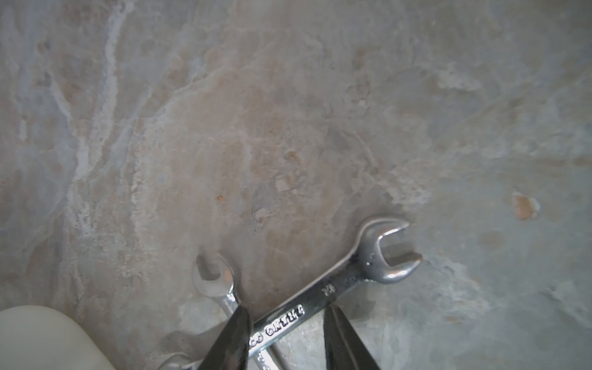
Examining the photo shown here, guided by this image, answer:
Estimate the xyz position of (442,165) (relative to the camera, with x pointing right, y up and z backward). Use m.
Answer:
(0.061, 0.010, -0.082)

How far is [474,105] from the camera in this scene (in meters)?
0.08

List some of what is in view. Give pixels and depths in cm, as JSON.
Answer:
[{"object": "silver open-ended wrench", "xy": [333, 290], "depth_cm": 9.2}, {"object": "smaller silver wrench", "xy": [224, 290], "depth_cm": 10.6}]

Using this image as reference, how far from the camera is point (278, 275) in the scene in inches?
3.96

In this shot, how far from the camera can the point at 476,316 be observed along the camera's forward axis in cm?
8.8

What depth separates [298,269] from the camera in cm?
9.8

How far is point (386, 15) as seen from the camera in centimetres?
7.8

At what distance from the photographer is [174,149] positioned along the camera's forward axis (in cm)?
10.0

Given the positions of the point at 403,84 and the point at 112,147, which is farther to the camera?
the point at 112,147

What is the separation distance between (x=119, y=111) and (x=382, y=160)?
126 millimetres

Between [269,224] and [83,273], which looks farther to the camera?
[83,273]

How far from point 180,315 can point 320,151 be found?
110mm

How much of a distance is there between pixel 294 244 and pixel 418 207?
5.5cm

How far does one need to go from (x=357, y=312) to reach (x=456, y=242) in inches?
2.00

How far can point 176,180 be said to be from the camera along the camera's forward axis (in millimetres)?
102

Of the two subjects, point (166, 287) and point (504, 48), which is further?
point (166, 287)

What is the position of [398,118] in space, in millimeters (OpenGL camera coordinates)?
(43, 27, -82)

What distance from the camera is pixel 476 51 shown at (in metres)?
0.07
